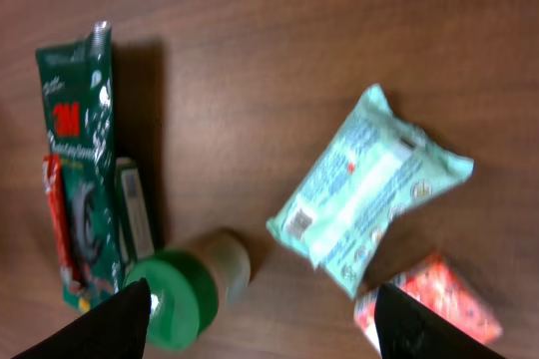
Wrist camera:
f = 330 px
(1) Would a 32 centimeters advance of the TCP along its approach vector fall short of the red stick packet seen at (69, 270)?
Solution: no
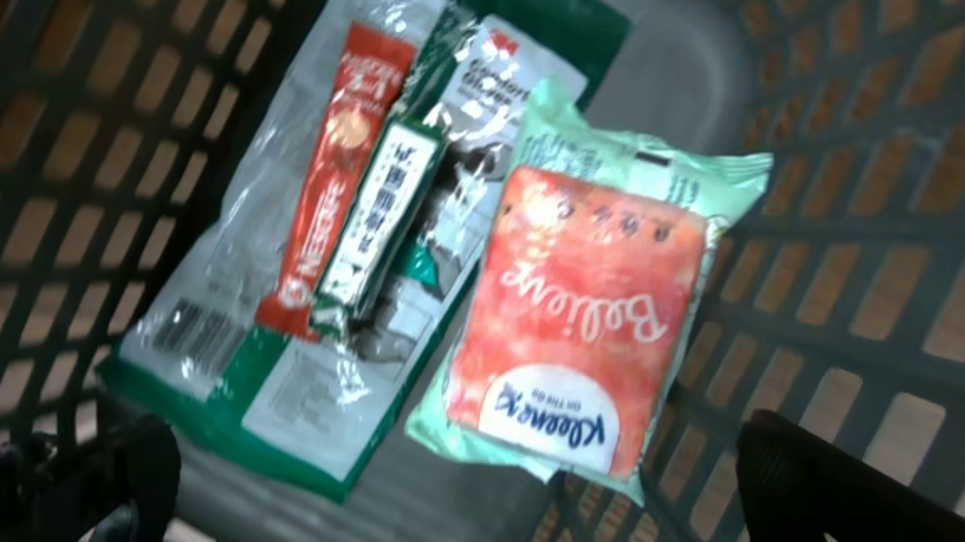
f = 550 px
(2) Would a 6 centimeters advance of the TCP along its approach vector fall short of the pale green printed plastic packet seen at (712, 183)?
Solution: yes
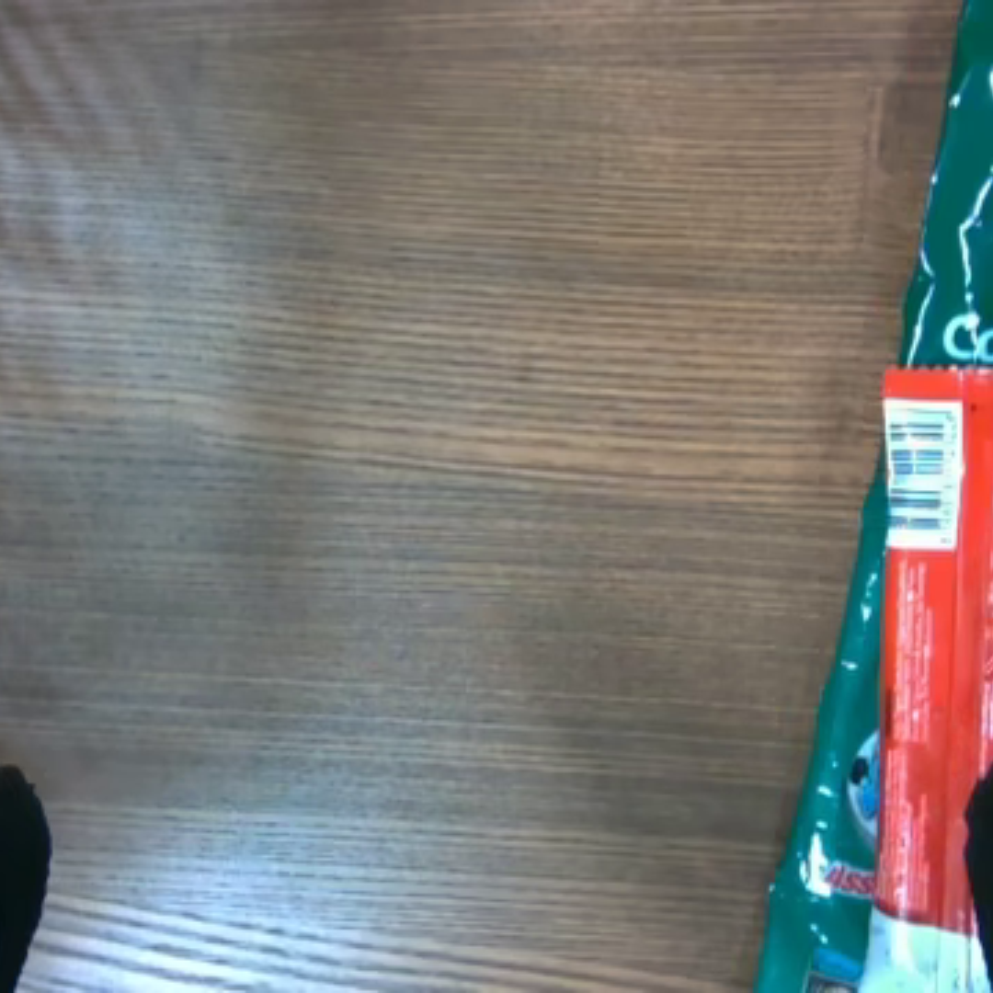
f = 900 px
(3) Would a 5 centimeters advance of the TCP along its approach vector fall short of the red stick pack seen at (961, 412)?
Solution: yes
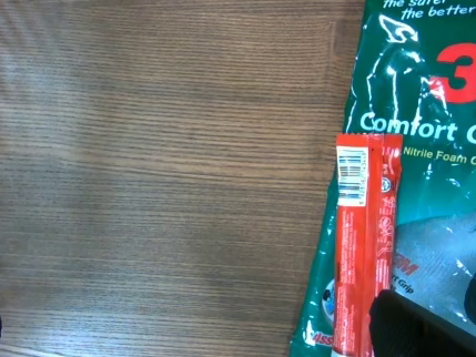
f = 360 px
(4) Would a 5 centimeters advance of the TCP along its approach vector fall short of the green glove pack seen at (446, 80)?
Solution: yes
